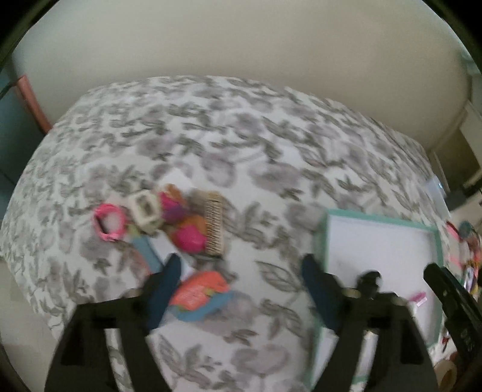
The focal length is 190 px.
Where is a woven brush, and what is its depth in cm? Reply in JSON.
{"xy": [214, 223], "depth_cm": 21.3}
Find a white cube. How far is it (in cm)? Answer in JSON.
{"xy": [144, 214], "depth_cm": 20.8}
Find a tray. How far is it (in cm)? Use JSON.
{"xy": [379, 218], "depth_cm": 21.4}
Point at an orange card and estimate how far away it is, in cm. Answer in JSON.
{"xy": [198, 292], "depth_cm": 17.7}
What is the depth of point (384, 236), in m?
0.225
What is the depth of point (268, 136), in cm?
30.1
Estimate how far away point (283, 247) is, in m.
0.223
